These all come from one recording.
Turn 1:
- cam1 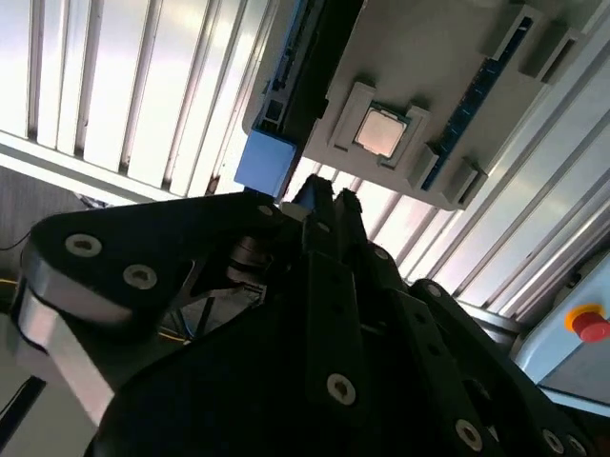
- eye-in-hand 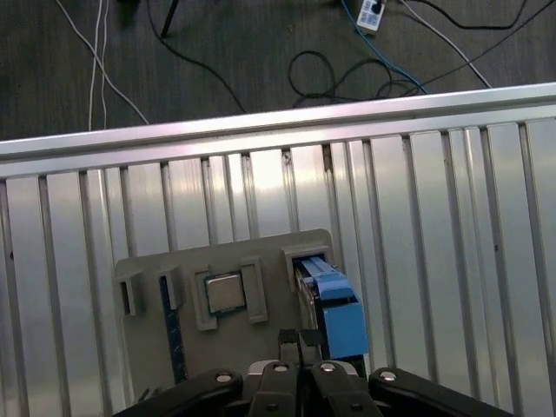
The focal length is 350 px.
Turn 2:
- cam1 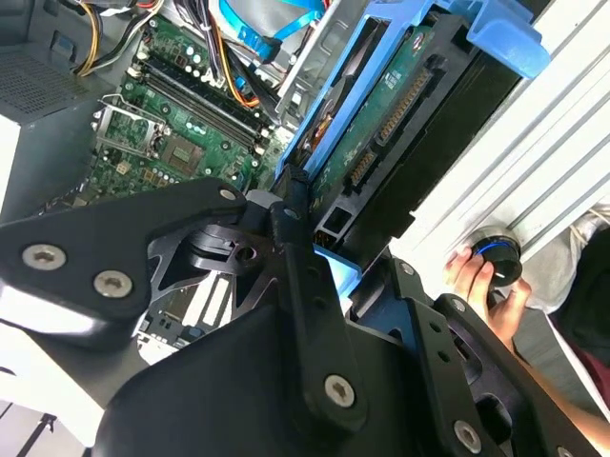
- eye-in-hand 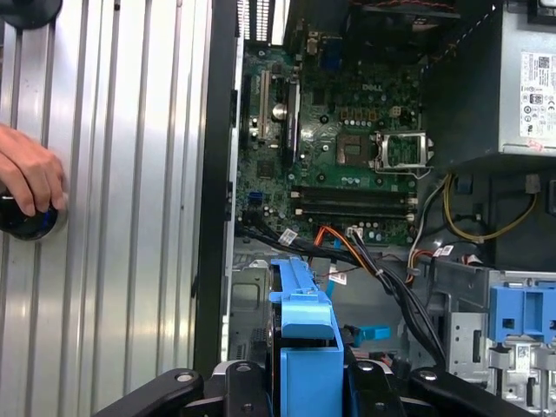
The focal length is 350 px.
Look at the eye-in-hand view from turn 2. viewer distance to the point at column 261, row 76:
43.2 cm
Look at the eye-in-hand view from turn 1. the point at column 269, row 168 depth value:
34.0 cm
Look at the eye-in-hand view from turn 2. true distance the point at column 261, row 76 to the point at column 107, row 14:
22.1 cm
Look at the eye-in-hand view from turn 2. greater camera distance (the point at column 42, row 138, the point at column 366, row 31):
the point at column 42, row 138
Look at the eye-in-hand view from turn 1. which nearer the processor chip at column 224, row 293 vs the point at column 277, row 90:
the processor chip at column 224, row 293
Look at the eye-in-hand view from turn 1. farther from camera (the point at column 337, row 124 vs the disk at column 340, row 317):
the point at column 337, row 124
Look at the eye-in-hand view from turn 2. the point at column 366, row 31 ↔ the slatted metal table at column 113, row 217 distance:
36.4 cm
